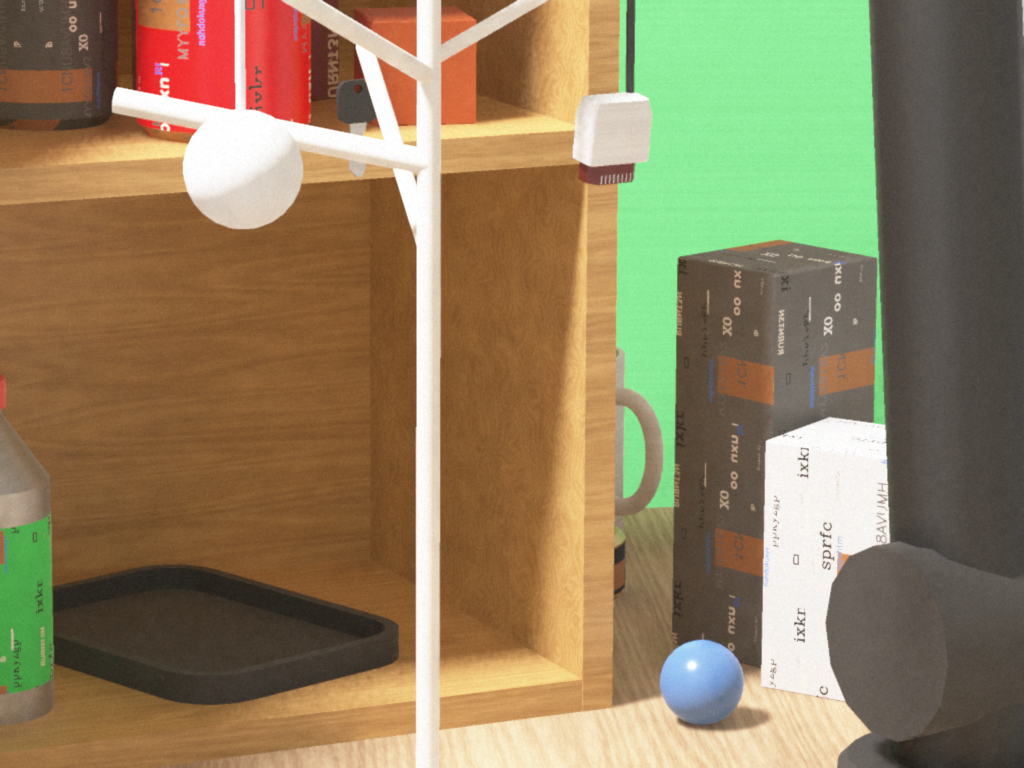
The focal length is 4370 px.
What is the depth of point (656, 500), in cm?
266.4
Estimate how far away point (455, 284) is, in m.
2.180
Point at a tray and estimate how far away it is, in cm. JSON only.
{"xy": [211, 635], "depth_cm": 214.8}
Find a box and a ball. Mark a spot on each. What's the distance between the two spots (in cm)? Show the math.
Box: at (749, 389), depth ~ 214.3 cm
Ball: at (702, 682), depth ~ 204.8 cm
Difference across the image ~ 14.0 cm
Depth difference = 214.3 - 204.8 = 9.5 cm
Straight-line distance = sqrt(difference across the image**2 + depth difference**2) = sqrt(14.0**2 + 9.5**2) = 16.9 cm
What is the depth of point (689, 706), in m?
2.052
